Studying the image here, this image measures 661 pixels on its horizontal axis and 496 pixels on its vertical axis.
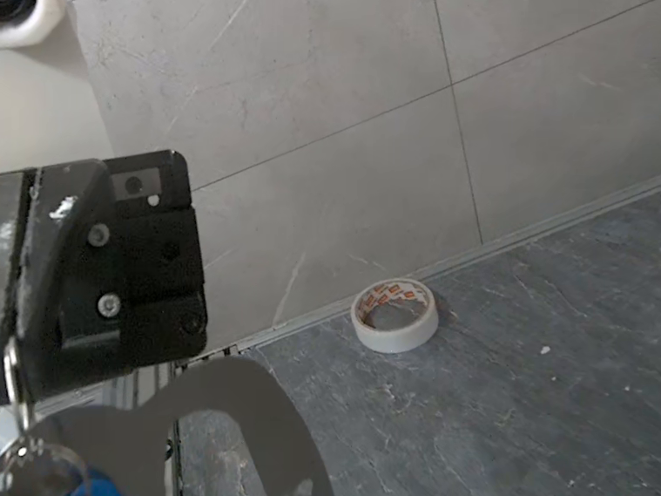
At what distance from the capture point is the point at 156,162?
20.2cm

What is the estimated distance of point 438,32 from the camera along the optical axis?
0.71 m

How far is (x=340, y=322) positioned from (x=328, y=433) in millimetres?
149

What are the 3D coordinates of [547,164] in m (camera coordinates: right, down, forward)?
(0.266, -0.106, 0.836)

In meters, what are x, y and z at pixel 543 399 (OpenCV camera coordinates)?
(0.177, 0.121, 0.593)

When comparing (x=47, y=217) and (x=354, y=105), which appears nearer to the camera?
(x=47, y=217)

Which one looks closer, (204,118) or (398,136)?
(204,118)

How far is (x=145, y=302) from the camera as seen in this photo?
19.5 centimetres

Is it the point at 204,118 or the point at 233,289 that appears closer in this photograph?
the point at 204,118

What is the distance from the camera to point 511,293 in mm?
707

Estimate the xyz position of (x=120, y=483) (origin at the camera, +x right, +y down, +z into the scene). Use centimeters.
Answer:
(-4.5, 4.7, 12.2)

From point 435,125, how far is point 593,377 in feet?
1.03

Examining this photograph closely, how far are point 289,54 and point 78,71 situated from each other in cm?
52.2

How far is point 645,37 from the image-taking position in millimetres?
795

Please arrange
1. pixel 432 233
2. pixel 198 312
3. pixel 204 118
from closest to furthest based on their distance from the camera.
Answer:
pixel 198 312, pixel 204 118, pixel 432 233

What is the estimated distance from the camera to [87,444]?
0.395 ft

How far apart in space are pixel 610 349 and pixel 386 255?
0.937 feet

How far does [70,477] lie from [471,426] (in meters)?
0.51

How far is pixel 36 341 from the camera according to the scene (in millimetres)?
118

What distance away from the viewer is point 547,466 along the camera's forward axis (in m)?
0.54

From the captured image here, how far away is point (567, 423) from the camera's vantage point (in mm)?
570

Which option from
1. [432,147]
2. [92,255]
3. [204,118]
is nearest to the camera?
[92,255]

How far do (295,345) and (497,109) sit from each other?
370 millimetres
